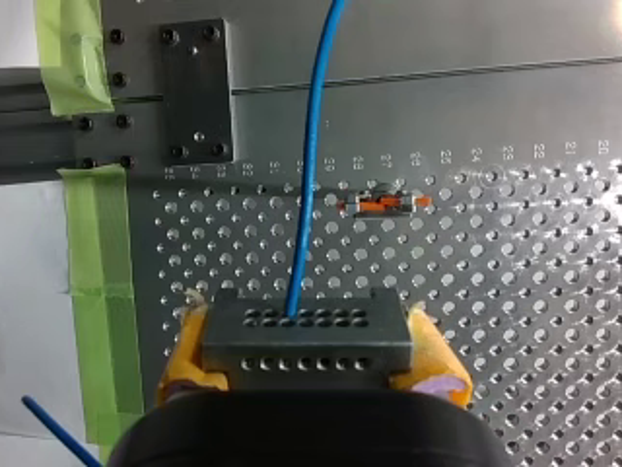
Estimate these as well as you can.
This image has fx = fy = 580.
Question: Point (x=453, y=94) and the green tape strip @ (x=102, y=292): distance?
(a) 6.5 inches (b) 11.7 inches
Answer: b

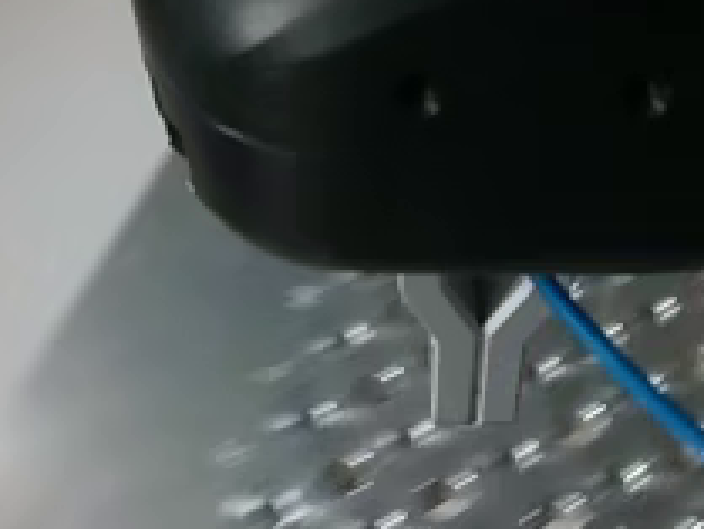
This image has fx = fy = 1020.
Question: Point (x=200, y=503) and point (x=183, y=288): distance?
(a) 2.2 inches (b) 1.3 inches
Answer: a

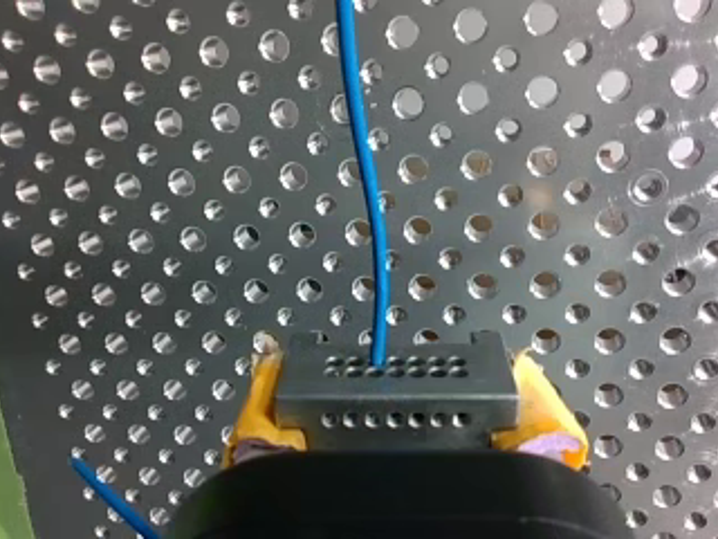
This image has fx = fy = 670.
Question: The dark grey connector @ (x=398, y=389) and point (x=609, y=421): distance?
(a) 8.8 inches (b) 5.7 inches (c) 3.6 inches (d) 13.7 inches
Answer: b

